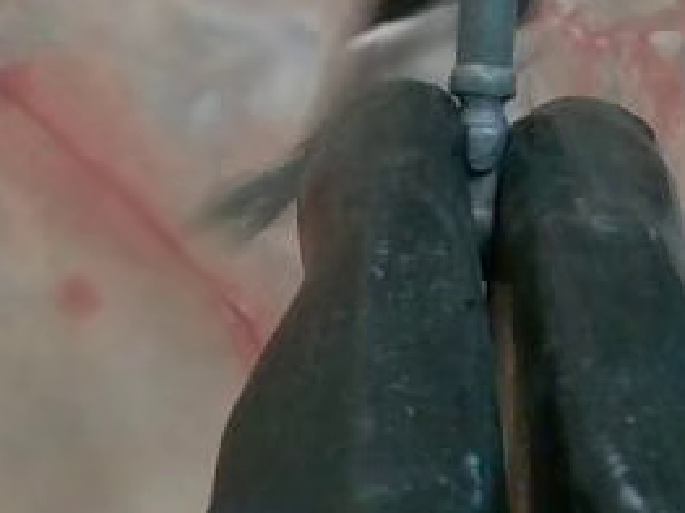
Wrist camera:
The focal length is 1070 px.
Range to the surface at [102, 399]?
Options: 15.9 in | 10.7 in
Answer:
10.7 in
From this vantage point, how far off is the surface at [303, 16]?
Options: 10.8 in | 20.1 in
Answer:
10.8 in
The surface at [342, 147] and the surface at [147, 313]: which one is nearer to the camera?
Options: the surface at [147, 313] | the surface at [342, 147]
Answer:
the surface at [342, 147]
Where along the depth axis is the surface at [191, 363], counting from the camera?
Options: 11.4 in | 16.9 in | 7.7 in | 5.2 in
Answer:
11.4 in
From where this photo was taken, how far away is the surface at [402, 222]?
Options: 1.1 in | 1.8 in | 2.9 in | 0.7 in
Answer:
2.9 in
